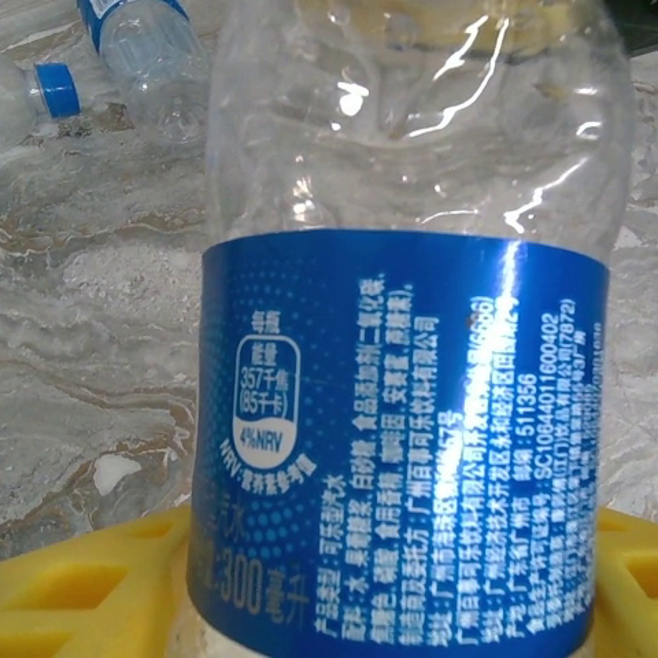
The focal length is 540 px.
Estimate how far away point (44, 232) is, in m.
0.316
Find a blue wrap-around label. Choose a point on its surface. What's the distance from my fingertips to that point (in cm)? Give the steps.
Where the fingertips would meet: pixel (369, 532), depth ≈ 9.3 cm
Blue wrap-around label: pixel (402, 383), depth ≈ 5.4 cm
Forward = object depth - fingertip depth = 5.4 - 9.3 = -3.9 cm
Right of the fingertips ≈ 0.3 cm
Down from the fingertips ≈ -3.0 cm
Total distance = √(forward² + right² + down²) = √((-3.9)² + 0.3² + (-3.0)²) = 4.9 cm
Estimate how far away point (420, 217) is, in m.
0.071
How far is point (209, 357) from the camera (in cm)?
6.3
